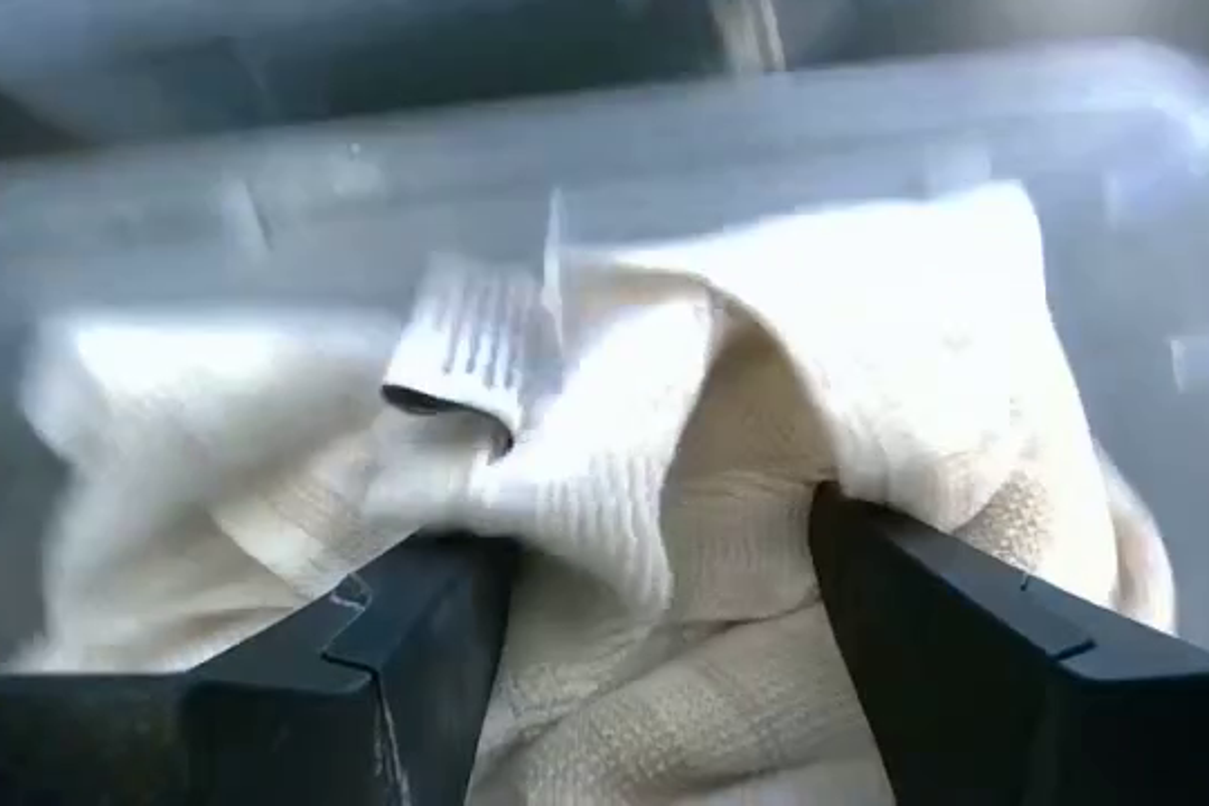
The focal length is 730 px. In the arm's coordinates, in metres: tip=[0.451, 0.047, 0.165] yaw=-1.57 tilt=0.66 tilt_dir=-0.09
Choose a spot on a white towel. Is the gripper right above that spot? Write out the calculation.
White towel: pixel (807, 348)
Spot straight below the gripper: (684, 526)
Gap right in the image ≈ 0.014 m
Gap up in the image ≈ 0.021 m
Image right, in the arm's axes = (cos(yaw), sin(yaw)) = (cos(-1.57), sin(-1.57)) = (0.001, -1.000)
Image up, in the arm's axes = (-sin(yaw), cos(yaw)) = (1.000, 0.001)
Move = gap right × image right + gap up × image up = 0.014 × (0.001, -1.000) + 0.021 × (1.000, 0.001) = (0.021, -0.014) m
Target = tip + move = (0.451, 0.047) + (0.021, -0.014) = (0.472, 0.033) m
Length of the move = √(0.021² + (-0.014)²) = 0.025 m
Lined up (within 0.02 m)? 0.025 ≥ 0.02, so no
